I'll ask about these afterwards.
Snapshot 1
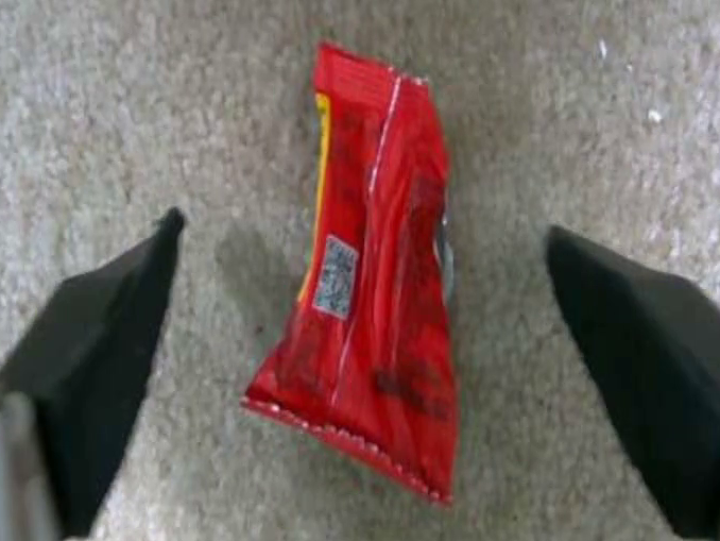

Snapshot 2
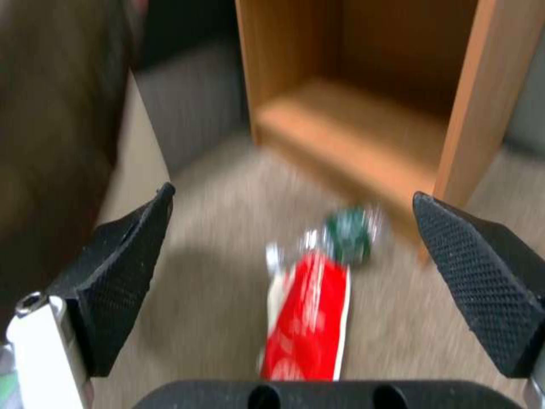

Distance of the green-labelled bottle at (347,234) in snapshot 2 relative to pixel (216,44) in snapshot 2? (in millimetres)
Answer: roughly 396 millimeters
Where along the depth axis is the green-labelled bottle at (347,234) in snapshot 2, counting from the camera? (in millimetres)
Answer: roughly 361 millimeters
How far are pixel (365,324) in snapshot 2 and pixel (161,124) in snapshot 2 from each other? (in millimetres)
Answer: roughly 442 millimeters
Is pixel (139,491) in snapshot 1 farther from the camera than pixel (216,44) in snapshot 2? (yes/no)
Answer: no
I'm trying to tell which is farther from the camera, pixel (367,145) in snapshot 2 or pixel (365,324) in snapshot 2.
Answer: pixel (367,145) in snapshot 2
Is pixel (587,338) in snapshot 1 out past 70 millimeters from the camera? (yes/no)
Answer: yes
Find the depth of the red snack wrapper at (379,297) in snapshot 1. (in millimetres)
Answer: roughly 125 millimeters
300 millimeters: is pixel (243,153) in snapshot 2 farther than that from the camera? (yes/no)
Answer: yes
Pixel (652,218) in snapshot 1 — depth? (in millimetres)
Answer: roughly 136 millimeters
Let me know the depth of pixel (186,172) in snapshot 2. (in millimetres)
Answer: roughly 542 millimeters
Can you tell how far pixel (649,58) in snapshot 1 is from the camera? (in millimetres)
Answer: roughly 136 millimeters
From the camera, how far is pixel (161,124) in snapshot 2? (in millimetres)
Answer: roughly 531 millimeters
